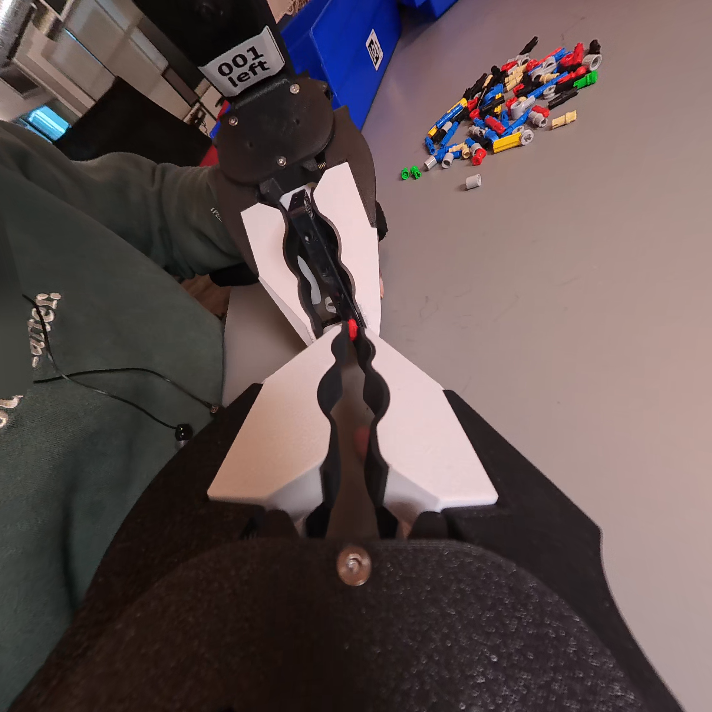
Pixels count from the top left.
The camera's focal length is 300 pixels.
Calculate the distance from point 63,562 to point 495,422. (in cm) 25.3cm
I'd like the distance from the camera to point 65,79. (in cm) 436.0cm
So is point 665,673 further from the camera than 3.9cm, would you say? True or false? True
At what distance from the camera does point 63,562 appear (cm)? 17.5cm
